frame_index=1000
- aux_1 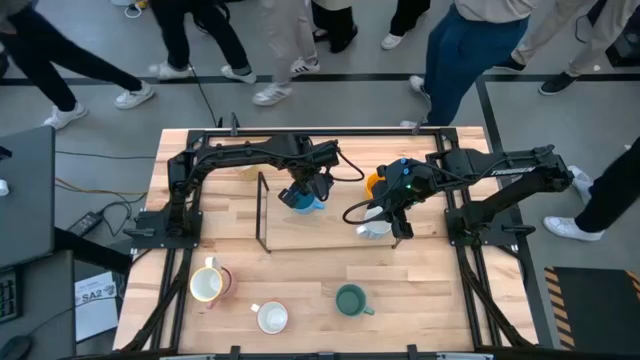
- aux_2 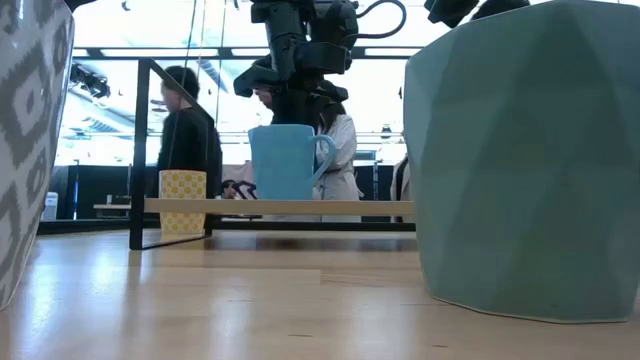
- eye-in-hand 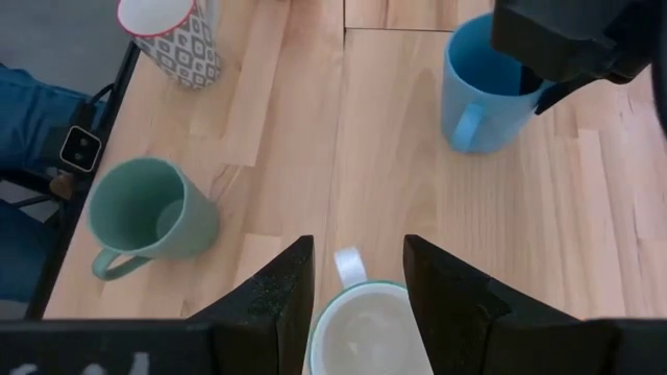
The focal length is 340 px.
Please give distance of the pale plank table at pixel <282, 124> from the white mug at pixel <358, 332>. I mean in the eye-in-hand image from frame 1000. 277 mm
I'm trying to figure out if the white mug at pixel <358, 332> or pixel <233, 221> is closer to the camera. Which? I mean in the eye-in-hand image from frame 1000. the white mug at pixel <358, 332>
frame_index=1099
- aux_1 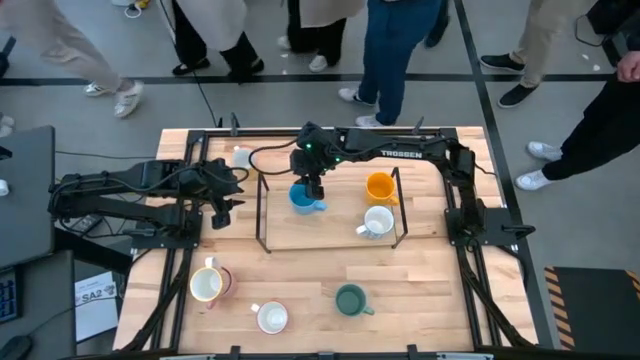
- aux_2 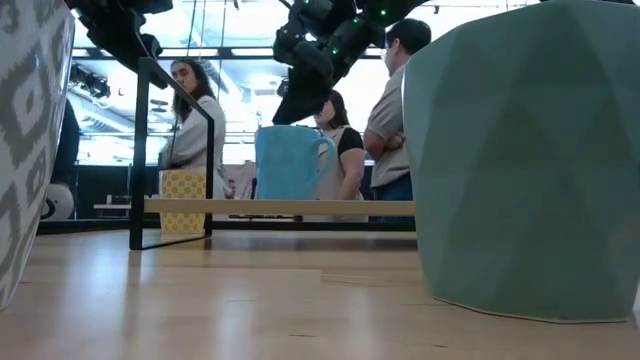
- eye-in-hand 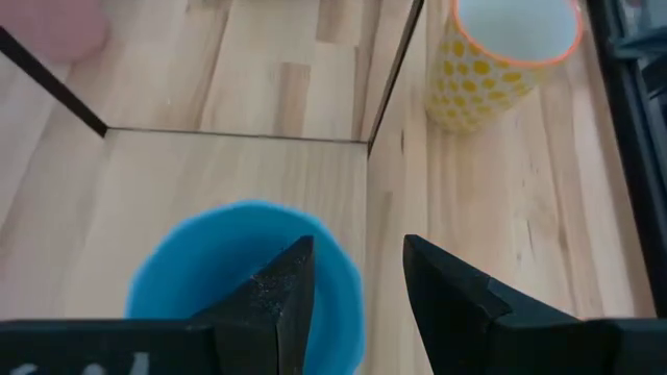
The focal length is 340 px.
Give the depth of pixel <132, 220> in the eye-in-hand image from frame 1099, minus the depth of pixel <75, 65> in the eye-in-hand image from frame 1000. -1255 mm
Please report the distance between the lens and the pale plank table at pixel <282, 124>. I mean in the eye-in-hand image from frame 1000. 414 mm
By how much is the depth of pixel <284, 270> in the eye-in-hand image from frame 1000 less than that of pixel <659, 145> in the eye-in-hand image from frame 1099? 221 mm
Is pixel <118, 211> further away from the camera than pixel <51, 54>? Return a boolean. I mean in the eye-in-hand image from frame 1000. false
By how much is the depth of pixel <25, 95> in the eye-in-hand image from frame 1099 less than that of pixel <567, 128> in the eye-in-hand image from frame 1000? 78 mm
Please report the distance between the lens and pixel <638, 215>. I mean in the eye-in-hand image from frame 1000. 353 mm
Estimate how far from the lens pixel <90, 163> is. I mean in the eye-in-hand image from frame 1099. 291 mm
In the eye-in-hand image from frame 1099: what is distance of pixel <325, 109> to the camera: 316 mm
